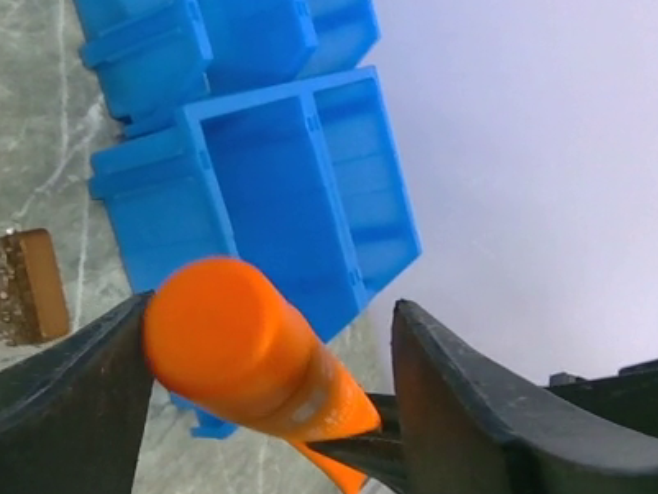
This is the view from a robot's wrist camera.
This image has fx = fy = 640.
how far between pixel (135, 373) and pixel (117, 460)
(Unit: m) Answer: 0.018 m
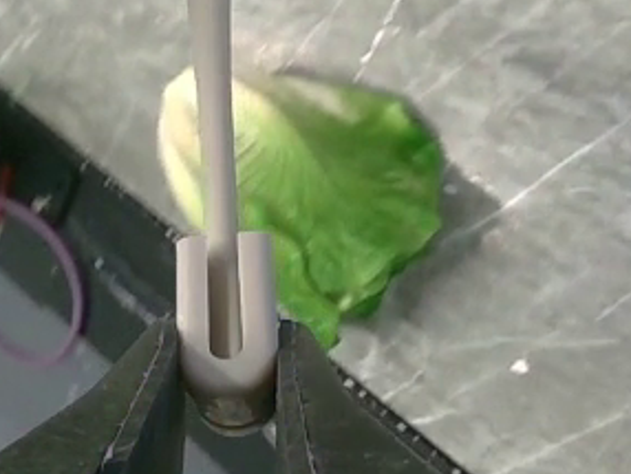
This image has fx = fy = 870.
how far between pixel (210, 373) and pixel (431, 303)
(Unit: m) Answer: 0.400 m
